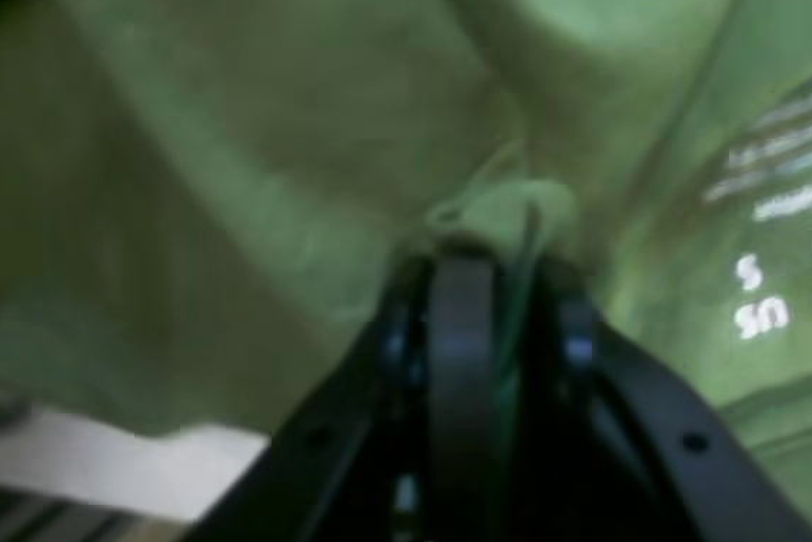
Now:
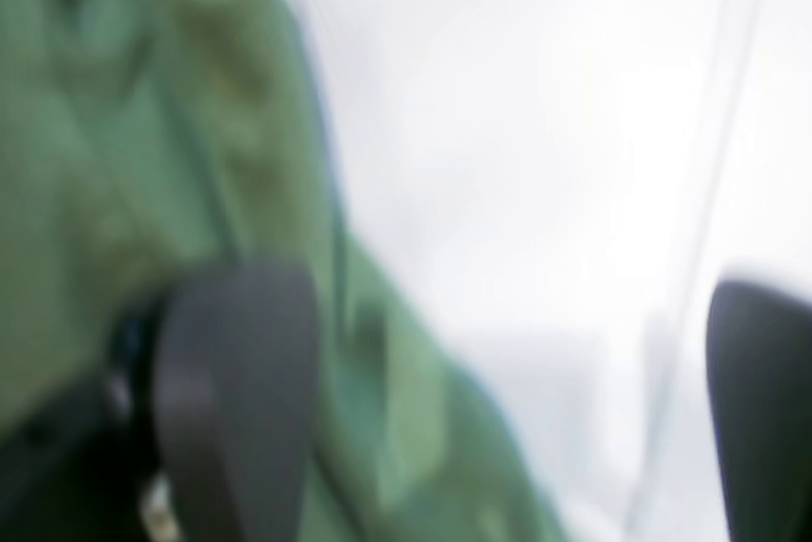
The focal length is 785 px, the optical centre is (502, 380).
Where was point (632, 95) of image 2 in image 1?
out of view
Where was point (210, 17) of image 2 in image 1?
out of view
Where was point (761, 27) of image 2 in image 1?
out of view
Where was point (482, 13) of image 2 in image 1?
out of view
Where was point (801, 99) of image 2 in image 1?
out of view
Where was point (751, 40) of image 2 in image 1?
out of view
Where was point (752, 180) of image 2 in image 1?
out of view
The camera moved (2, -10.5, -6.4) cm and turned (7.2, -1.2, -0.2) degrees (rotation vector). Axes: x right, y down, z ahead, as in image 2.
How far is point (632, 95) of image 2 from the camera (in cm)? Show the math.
Match in image 1: out of view, so can't triangulate
Depth by eye ≈ 16.7 cm
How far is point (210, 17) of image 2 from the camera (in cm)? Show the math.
Match in image 1: out of view, so can't triangulate
Depth by eye ≈ 14.8 cm
